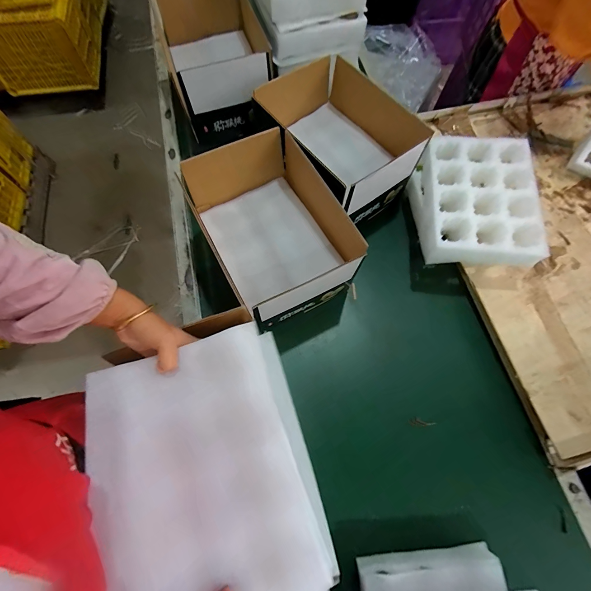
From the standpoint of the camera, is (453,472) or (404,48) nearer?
(453,472)

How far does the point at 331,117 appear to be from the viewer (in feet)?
2.359

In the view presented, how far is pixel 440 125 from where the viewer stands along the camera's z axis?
813 millimetres

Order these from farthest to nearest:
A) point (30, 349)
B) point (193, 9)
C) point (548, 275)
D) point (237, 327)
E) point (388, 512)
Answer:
point (30, 349), point (193, 9), point (548, 275), point (388, 512), point (237, 327)

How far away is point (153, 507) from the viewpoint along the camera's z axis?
320 mm

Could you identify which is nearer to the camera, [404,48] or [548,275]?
[548,275]

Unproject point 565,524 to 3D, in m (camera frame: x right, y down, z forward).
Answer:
(0.465, 0.395, 0.532)

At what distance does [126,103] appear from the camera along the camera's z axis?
1.787 m

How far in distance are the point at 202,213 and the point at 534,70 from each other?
2.949 feet

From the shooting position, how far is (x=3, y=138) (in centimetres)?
131.0

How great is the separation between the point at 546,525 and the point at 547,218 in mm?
632

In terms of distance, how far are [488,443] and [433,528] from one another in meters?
0.187

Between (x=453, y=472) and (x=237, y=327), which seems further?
(x=453, y=472)

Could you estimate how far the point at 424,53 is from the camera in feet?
4.573

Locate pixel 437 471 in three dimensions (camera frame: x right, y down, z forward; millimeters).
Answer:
(266, 330, 578)

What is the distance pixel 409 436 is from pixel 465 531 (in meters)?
0.168

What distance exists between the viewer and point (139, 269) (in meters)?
1.563

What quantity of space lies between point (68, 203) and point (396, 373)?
2.021 metres

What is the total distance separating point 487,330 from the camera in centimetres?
65.4

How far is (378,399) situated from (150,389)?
17.90 inches

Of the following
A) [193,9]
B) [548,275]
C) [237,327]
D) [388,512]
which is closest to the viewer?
[237,327]

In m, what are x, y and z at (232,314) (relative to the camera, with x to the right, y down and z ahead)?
(-0.094, 0.029, 0.458)

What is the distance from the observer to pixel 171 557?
304mm
